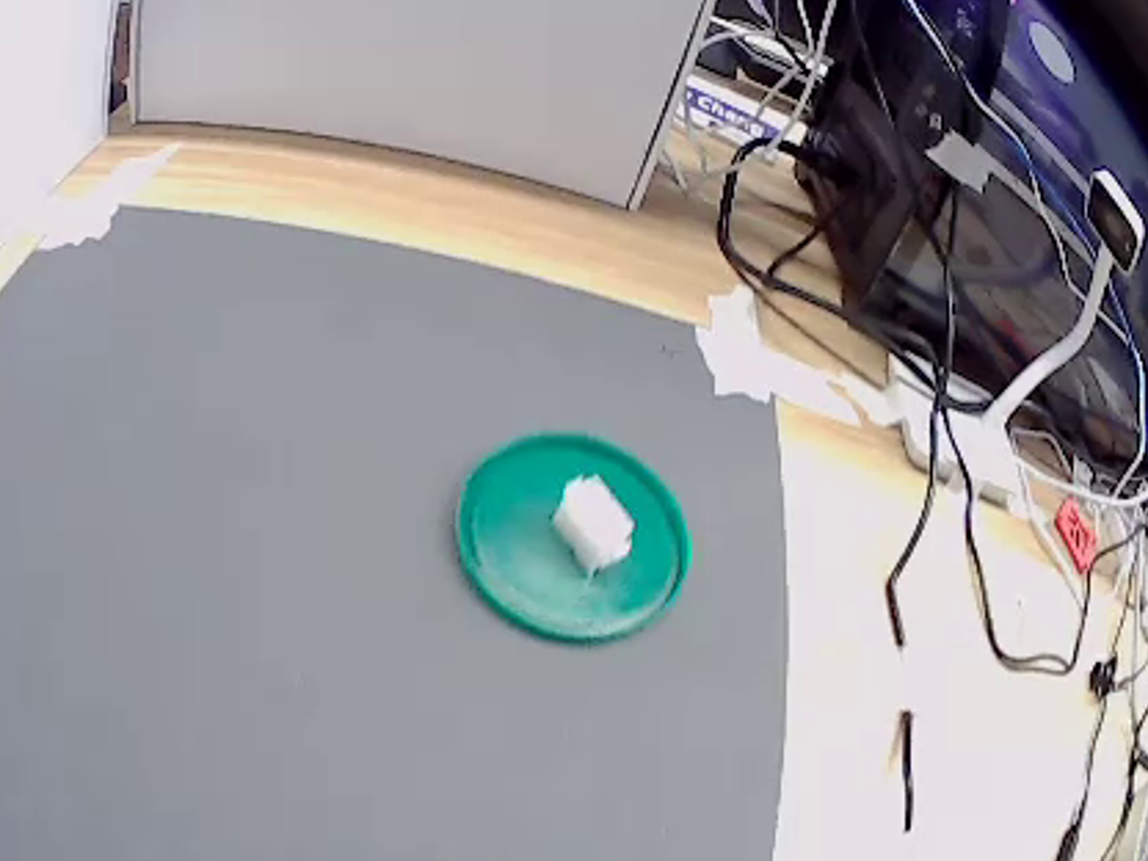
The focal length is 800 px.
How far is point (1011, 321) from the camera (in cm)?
36.9
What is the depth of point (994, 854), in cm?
22.7
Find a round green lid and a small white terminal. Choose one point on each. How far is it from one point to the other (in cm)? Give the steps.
Round green lid: at (522, 572), depth ≈ 27.1 cm
Small white terminal: at (591, 522), depth ≈ 27.1 cm
Difference across the image ≈ 2.9 cm
Depth difference = 27.1 - 27.1 = 0.0 cm
Straight-line distance = sqrt(difference across the image^2 + depth difference^2) = sqrt(2.9^2 + 0.0^2) = 2.9 cm
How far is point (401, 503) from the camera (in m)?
0.283
